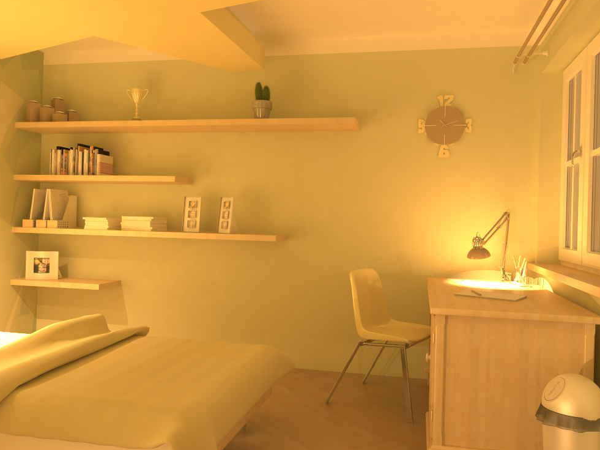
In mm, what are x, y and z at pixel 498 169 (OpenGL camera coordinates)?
(1351, 380, -3675)

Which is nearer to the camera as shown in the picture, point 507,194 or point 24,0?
point 24,0

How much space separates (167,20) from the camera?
117 inches

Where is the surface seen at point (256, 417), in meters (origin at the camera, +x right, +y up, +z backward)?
(-0.24, -1.05, -2.97)

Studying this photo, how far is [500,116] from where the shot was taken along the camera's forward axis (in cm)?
367

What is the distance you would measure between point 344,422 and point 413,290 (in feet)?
3.93

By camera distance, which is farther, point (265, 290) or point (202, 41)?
point (265, 290)

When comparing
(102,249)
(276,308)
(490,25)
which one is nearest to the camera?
(490,25)

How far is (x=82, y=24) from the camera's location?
3057mm

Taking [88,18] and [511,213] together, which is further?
[511,213]

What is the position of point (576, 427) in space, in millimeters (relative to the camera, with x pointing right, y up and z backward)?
(957, -700, -1876)

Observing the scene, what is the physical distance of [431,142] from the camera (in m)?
3.77

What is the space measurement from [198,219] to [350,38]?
5.60ft

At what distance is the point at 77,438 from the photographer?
1.85 m

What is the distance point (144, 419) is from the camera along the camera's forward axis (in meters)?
1.81

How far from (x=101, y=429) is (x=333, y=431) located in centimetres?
132

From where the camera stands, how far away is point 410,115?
380cm

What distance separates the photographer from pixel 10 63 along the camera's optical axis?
408cm

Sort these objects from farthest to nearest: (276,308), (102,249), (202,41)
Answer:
1. (102,249)
2. (276,308)
3. (202,41)

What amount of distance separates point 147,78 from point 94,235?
1.28 meters

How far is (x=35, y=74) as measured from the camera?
4.35 meters

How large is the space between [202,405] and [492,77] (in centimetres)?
293

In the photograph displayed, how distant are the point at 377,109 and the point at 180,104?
1.51 metres
